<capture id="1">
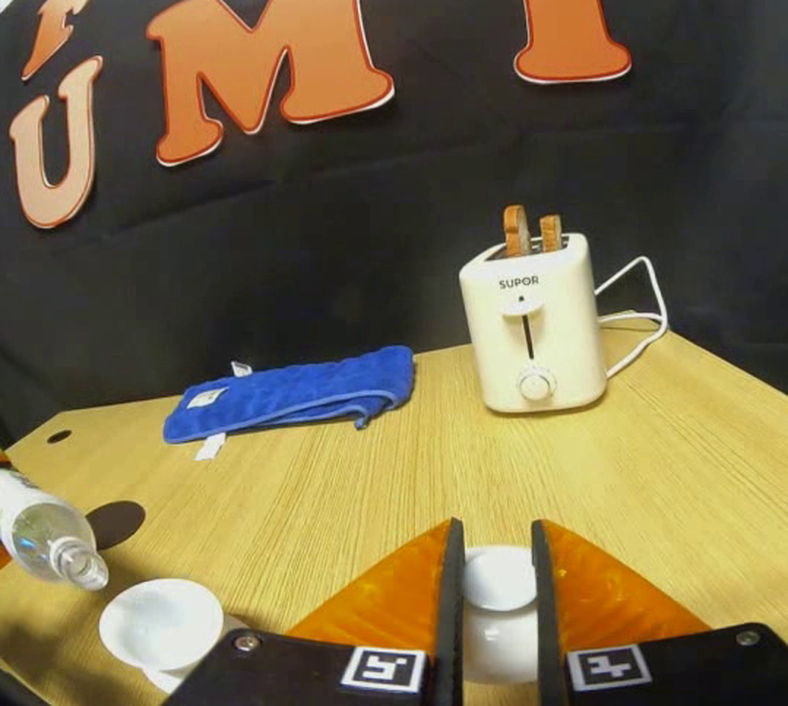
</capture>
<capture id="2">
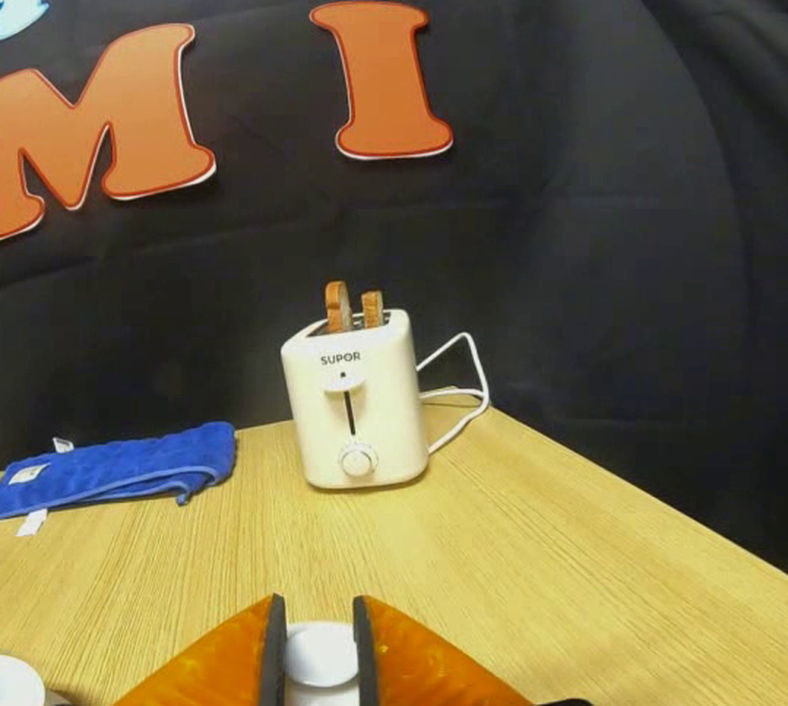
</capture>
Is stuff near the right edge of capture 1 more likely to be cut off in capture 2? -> no
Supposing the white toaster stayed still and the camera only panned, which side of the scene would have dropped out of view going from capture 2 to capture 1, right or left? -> right
